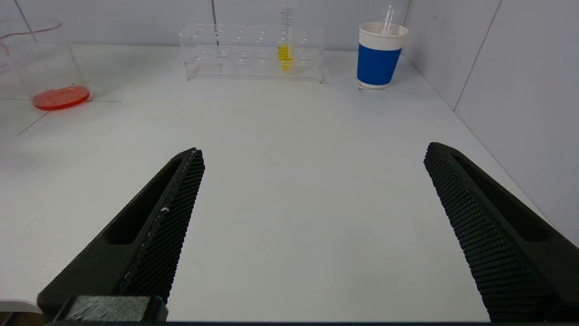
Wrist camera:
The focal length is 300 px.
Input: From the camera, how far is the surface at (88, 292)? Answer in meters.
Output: The depth is 0.063 m.
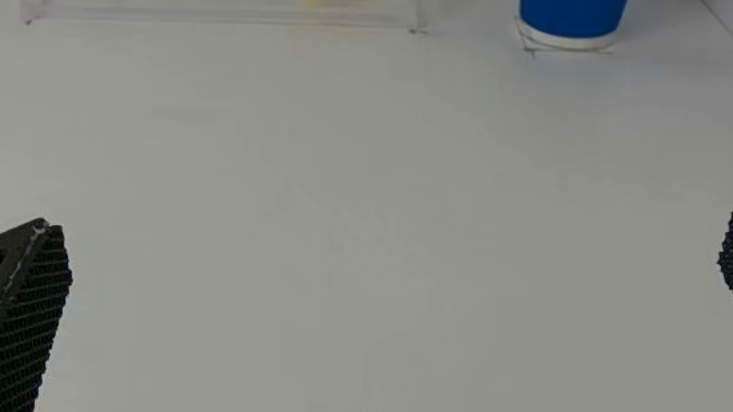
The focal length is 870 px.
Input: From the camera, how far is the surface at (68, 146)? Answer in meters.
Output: The depth is 0.403 m.
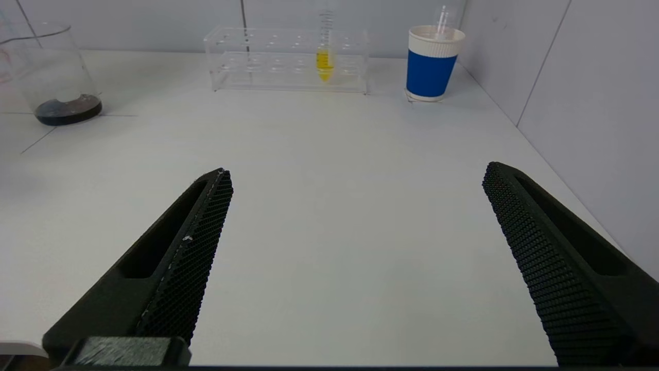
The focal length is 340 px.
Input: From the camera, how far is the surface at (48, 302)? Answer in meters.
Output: The depth is 0.230 m.
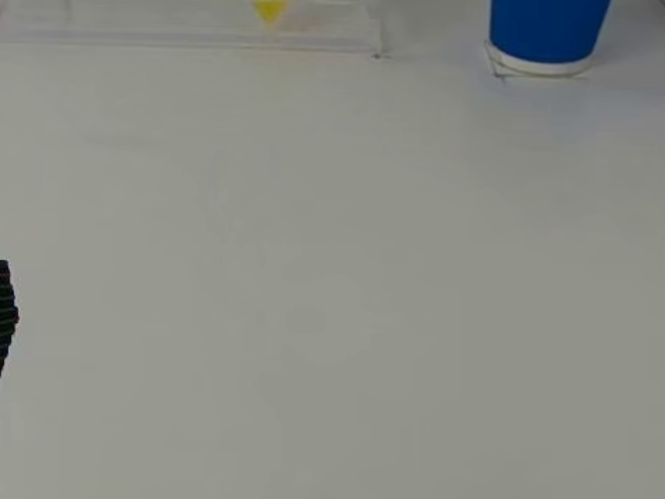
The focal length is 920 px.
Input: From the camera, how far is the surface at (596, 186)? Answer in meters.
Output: The depth is 0.424 m.
